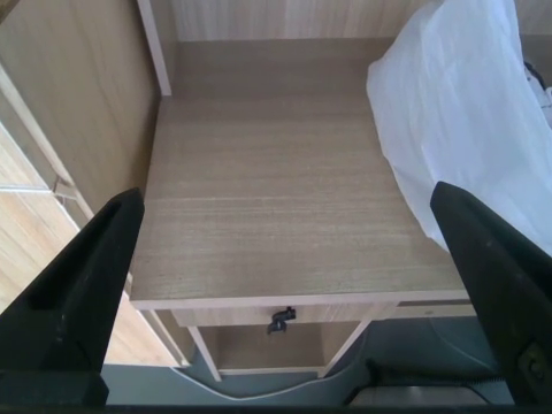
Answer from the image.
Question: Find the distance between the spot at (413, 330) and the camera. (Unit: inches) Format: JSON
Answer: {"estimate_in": 42.4}

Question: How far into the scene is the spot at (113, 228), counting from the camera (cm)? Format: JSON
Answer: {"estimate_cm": 10.2}

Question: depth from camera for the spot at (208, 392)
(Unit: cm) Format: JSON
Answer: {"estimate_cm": 92.0}

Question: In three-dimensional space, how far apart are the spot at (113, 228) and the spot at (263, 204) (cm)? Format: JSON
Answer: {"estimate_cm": 34.9}

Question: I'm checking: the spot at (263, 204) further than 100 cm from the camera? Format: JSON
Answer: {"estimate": false}

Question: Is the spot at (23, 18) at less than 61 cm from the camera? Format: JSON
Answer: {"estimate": true}

